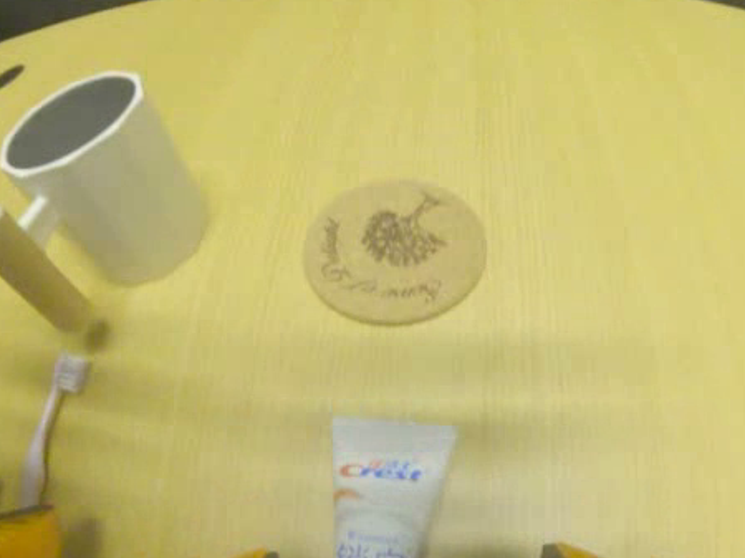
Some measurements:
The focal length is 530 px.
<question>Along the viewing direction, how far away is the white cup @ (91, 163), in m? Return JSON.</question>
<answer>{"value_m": 0.188}</answer>
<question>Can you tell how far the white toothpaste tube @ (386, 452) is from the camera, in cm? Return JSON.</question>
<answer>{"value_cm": 21.1}</answer>
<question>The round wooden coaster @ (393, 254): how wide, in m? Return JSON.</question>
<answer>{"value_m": 0.096}</answer>
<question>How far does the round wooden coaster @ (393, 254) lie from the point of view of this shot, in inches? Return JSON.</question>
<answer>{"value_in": 11.0}</answer>
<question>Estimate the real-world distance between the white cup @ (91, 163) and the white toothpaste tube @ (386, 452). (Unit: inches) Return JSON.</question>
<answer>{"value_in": 7.4}</answer>
